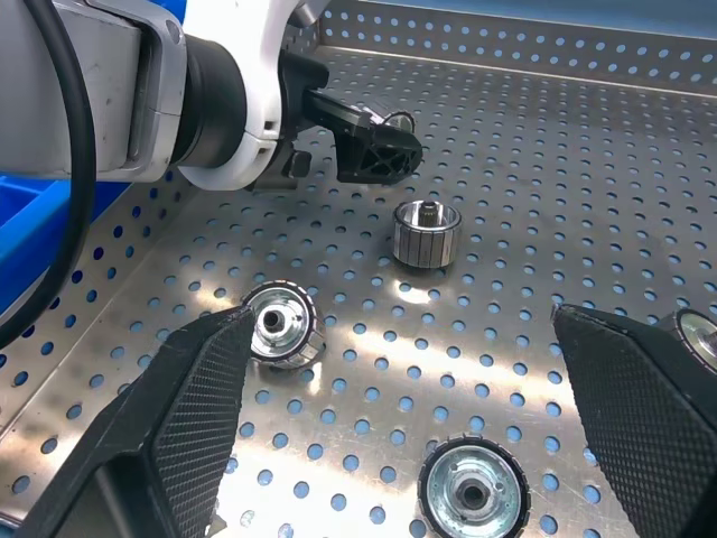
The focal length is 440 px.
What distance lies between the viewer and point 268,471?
0.186 metres

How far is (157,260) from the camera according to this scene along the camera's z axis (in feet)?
0.858

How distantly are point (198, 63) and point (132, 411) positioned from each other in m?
0.131

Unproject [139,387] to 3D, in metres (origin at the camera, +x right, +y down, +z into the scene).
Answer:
(-0.032, 0.018, 0.066)

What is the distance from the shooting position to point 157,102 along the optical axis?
0.451ft

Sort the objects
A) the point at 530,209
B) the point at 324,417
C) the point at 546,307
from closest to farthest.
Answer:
the point at 324,417
the point at 546,307
the point at 530,209

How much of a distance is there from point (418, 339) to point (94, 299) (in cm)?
16.9

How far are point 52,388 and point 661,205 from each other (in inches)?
14.65

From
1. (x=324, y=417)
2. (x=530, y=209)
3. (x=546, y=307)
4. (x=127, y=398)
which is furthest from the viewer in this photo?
(x=530, y=209)

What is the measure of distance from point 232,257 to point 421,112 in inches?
7.94

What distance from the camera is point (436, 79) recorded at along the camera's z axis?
1.301ft

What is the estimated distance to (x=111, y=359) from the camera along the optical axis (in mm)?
218

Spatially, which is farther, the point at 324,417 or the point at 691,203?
the point at 691,203

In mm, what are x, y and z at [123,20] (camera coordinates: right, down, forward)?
(-64, -70, 124)

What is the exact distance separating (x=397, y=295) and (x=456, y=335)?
0.039 m

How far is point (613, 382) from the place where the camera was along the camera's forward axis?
0.260 ft

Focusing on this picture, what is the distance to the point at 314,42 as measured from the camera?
42.6cm

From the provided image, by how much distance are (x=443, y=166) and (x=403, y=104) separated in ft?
0.276

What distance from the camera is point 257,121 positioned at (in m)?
0.176

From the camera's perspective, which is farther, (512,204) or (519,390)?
(512,204)

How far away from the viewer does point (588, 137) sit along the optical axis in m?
0.338

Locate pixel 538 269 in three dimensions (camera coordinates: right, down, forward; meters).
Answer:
(0.107, 0.001, 0.255)
